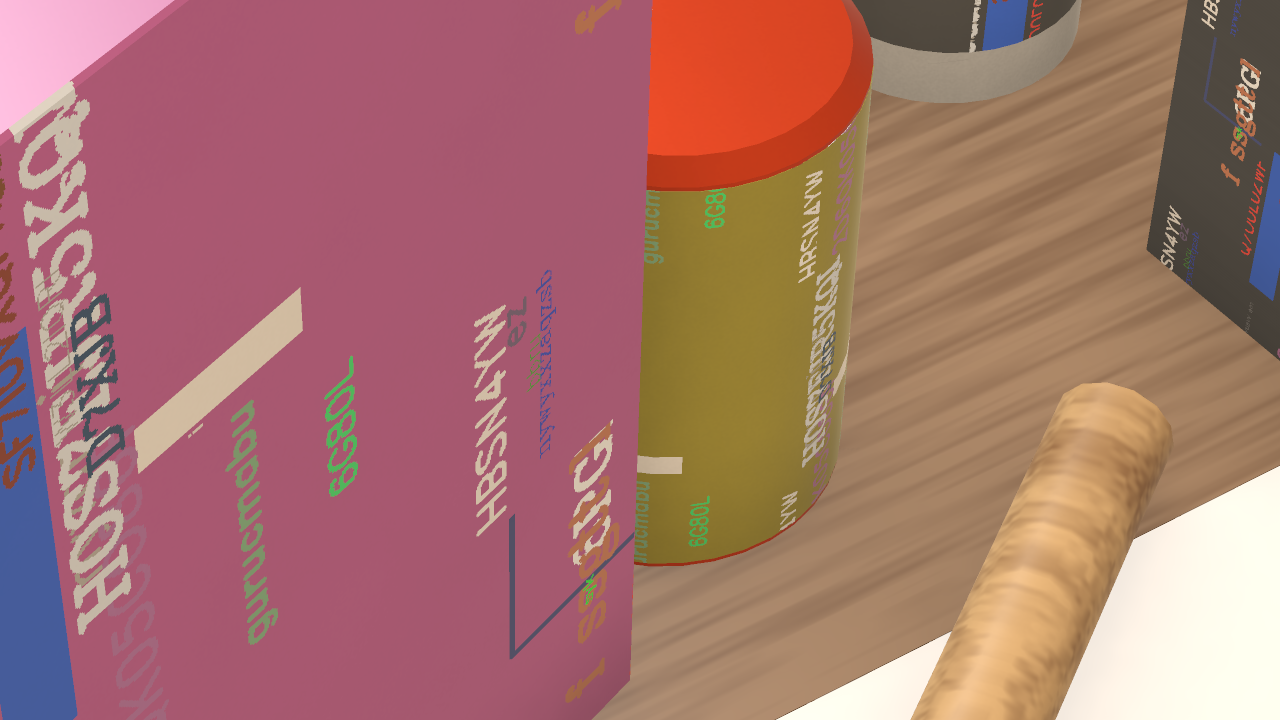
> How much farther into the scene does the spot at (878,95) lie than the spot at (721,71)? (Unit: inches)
6.4
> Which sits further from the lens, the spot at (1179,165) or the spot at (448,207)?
spot at (1179,165)
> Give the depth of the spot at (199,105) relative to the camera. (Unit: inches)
19.8
